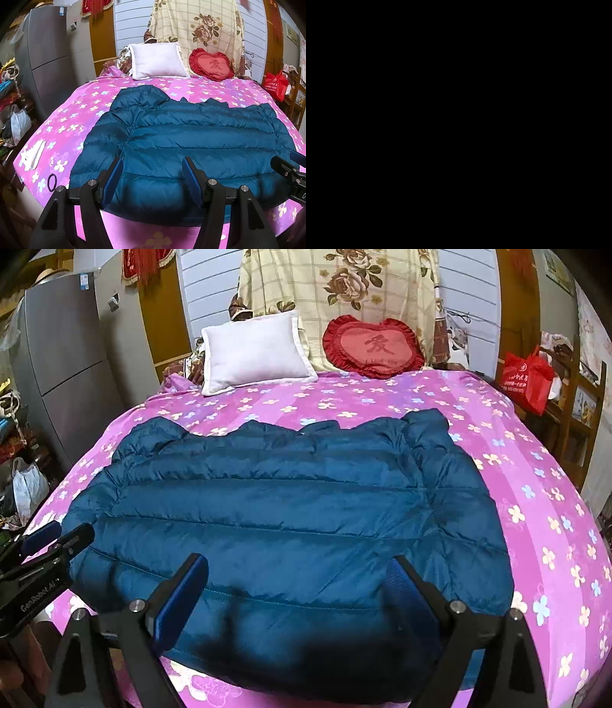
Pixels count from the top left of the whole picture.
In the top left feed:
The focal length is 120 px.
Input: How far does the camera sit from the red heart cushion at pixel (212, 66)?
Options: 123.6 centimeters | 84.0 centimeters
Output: 84.0 centimeters
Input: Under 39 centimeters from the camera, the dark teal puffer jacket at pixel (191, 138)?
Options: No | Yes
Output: Yes
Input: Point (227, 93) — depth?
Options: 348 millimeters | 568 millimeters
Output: 568 millimeters
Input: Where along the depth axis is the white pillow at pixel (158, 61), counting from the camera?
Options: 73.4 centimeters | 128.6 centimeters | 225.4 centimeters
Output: 73.4 centimeters
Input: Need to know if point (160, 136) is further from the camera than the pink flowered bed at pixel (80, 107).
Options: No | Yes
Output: No
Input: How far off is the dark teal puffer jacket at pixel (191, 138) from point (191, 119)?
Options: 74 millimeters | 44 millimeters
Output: 44 millimeters
